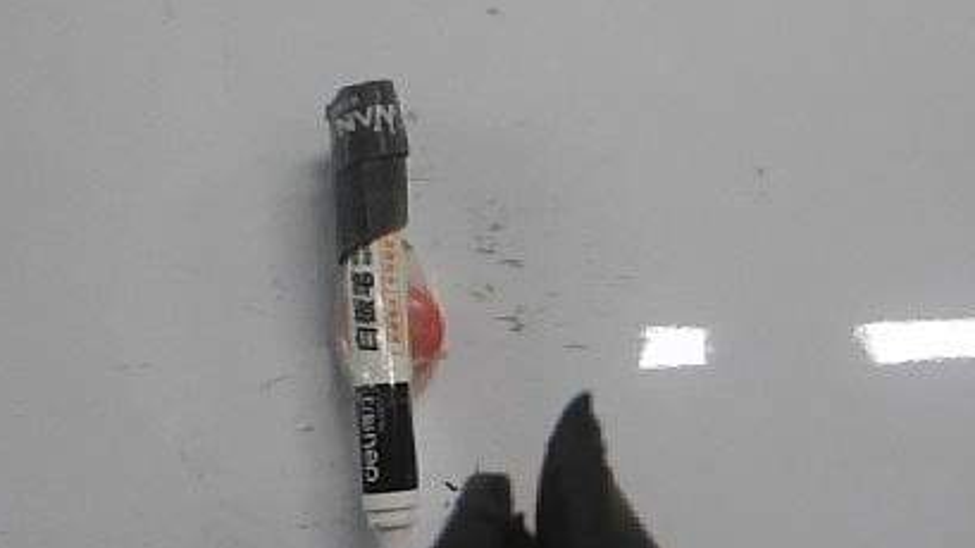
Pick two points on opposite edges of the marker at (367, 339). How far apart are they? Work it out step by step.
True size ~ 1.8 cm
Edge pixels: (344, 341), (411, 337)
Size in the image = sqrt((411 - 344)**2 + (341 - 337)**2) = 67 px
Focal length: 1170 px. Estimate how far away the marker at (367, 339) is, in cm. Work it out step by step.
Distance = focal length * true size / size in the image = 1170 * 1.8 / 67 = 31.4 cm
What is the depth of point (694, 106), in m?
0.335
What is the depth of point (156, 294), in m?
0.331
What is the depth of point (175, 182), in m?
0.334
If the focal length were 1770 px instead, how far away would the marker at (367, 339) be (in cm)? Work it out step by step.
Distance = focal length * true size / size in the image = 1770 * 1.8 / 67 = 47.6 cm
